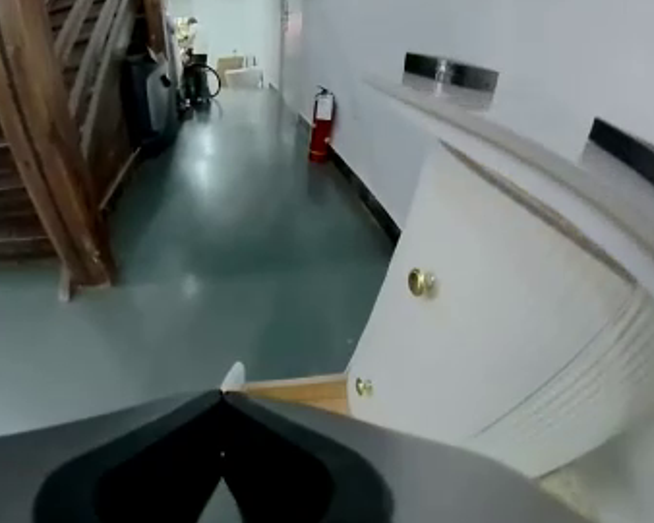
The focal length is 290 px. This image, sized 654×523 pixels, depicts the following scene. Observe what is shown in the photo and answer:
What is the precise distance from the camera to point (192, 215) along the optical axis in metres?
1.331

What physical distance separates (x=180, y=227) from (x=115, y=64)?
3.966ft

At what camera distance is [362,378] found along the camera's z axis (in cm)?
46.8

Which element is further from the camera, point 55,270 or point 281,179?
point 281,179

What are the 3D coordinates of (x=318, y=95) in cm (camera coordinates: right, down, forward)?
(-0.9, -105.3, 175.3)

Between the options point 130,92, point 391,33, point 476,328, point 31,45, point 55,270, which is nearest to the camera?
point 476,328

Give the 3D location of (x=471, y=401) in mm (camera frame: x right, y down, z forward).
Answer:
(147, 135, 280)

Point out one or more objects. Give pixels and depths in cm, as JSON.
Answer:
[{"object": "wooden staircase", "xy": [31, 55], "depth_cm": 37.4}]

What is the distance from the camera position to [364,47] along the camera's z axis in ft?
4.503

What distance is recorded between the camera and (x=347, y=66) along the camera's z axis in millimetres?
1598

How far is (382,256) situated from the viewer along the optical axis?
1.309m

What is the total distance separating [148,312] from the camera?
33.84 inches

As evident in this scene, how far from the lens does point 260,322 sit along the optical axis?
939 mm

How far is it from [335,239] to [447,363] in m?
1.082

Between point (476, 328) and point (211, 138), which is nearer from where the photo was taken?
point (476, 328)

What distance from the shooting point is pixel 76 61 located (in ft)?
2.822

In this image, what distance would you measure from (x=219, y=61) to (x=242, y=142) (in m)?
2.755

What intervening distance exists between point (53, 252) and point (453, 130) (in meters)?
1.416
